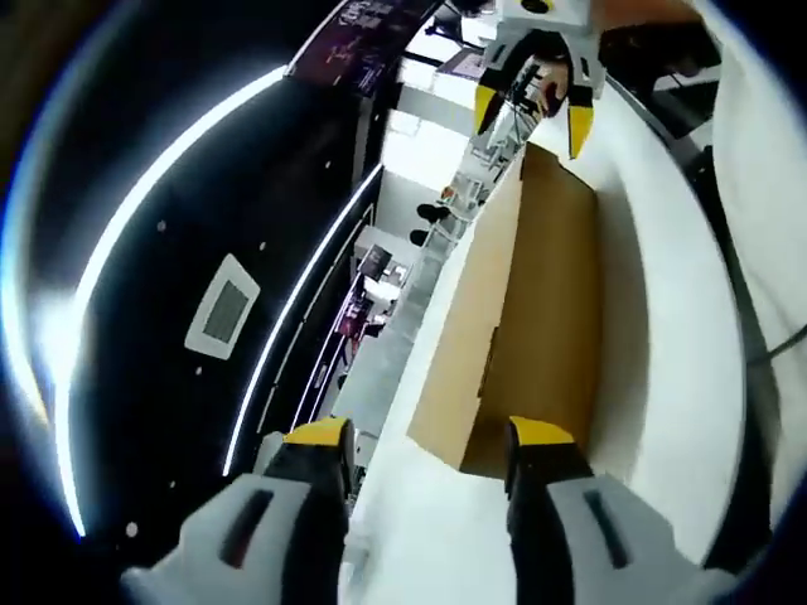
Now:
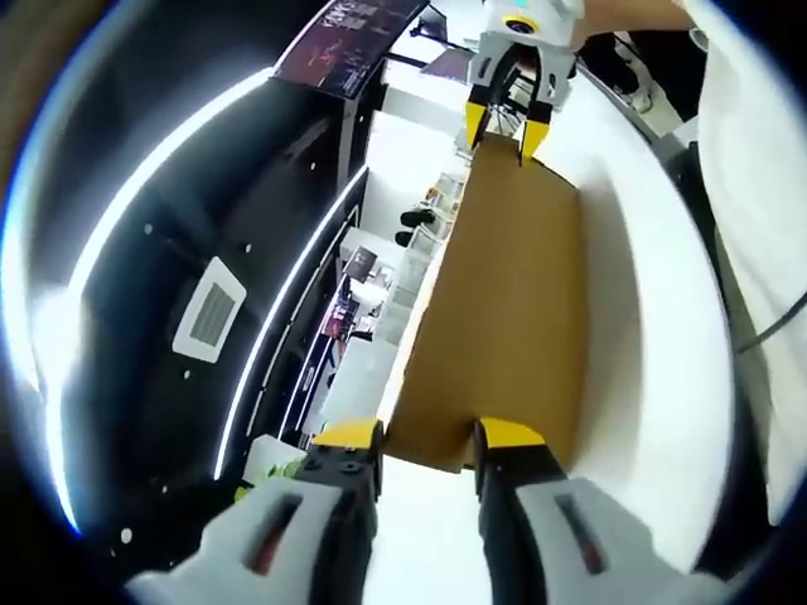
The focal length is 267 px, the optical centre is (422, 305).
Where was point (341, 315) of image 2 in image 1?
[354, 314]
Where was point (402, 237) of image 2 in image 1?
[417, 236]
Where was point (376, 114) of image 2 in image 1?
[391, 112]
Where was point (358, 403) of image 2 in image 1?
[371, 402]
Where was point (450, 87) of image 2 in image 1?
[466, 86]
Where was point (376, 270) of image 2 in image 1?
[390, 268]
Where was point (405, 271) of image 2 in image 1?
[420, 270]
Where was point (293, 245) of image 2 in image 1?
[307, 243]
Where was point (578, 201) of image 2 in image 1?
[594, 203]
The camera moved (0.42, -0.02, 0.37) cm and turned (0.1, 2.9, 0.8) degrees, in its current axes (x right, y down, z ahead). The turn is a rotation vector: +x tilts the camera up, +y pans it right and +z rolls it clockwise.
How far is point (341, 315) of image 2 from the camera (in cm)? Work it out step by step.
In image 1: (354, 314)
Lens distortion: small
Corrected for the turn = (354, 314) rotated by (-0.1, -2.9, -0.8) degrees = (340, 316)
Disparity in x = 340 − 341 = -1 px, too small to triangulate
Depth by eye ≈ 360.1 cm
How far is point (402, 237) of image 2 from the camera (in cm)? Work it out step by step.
In image 1: (417, 236)
Lens distortion: small
Corrected for the turn = (417, 236) rotated by (-0.1, -2.9, -0.8) degrees = (402, 237)
Disparity in x = 402 − 402 = 0 px, too small to triangulate
Depth by eye ≈ 328.8 cm
